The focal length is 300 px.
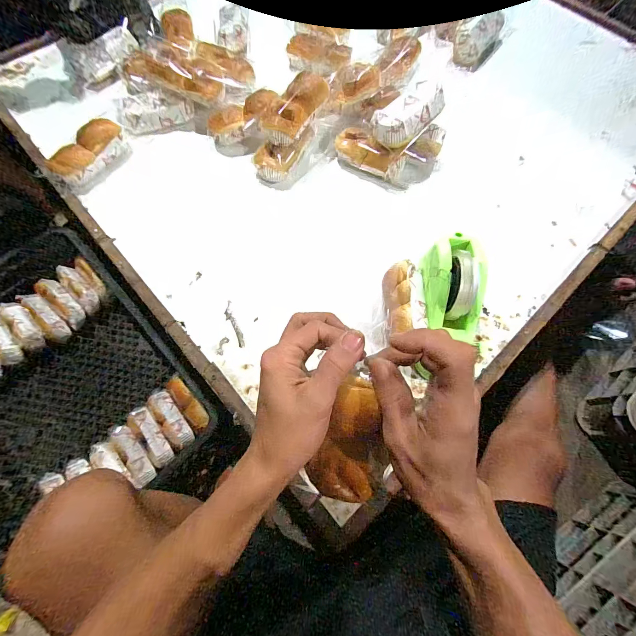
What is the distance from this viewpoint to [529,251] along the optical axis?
1.815 feet

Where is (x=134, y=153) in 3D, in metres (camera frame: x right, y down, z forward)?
(-0.371, -0.331, 0.608)

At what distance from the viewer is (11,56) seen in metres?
0.717

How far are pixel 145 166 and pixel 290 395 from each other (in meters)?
0.626

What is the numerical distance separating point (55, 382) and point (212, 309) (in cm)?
54.6

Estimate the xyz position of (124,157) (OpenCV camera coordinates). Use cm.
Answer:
(-38.4, -31.9, 59.9)

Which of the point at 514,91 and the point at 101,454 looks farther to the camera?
the point at 514,91

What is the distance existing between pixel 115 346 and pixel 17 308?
0.223m

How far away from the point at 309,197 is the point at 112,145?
15.61 inches

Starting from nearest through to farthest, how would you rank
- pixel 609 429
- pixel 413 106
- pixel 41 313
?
pixel 413 106
pixel 609 429
pixel 41 313

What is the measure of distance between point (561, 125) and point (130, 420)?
112.3 centimetres

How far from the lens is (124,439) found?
615mm

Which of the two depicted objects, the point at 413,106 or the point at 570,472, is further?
the point at 570,472

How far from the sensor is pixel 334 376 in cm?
21.2

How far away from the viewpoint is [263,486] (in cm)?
20.7

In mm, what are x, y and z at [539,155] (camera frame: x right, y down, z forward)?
(456, -336, 623)

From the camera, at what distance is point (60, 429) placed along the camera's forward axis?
70.2 centimetres

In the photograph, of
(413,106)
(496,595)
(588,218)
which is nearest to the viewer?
(496,595)

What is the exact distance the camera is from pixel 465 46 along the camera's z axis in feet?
2.278

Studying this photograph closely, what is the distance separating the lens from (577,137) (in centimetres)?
65.5

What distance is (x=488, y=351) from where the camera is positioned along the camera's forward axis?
1.570 feet

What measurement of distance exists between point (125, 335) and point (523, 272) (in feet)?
2.914

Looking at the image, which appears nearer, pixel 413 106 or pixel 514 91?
pixel 413 106
